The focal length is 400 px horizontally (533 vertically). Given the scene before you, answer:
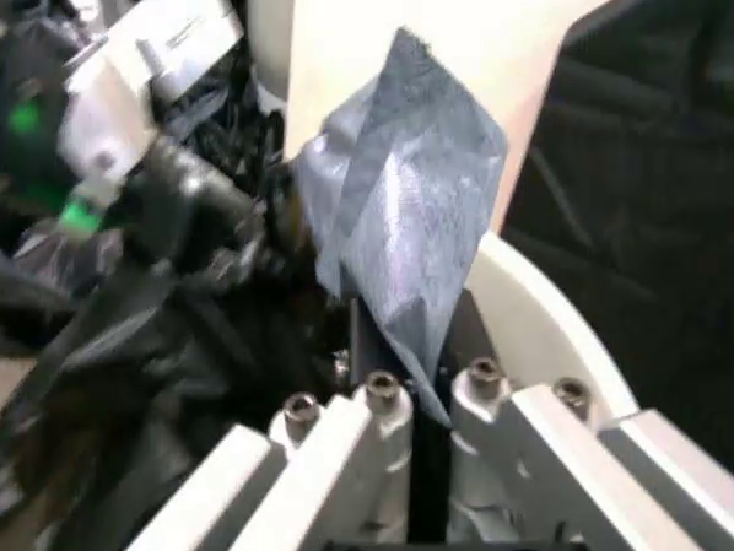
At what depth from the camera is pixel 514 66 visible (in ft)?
1.34

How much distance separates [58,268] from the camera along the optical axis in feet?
1.70

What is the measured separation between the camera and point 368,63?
0.55m

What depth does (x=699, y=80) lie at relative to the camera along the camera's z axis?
0.938 ft

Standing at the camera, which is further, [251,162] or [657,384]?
[251,162]

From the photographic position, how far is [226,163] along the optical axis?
87.9cm

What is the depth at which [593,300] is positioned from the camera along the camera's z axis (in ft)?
1.27

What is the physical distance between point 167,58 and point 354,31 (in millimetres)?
432

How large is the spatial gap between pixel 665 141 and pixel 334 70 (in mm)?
434

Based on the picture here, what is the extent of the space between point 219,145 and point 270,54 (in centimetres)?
24.0

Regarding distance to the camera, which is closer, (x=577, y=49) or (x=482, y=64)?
(x=577, y=49)

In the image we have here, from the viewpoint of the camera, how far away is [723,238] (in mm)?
315

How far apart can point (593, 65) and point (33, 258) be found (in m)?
0.68

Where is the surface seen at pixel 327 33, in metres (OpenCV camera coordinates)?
(-0.060, -0.272, 0.596)

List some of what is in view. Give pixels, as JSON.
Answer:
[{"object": "bag", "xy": [400, 188]}]

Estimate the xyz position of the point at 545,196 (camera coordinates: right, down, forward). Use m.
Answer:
(0.164, -0.054, 0.369)

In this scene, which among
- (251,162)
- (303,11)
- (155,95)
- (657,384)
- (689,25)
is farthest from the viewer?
(251,162)

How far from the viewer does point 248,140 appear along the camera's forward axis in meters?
0.93
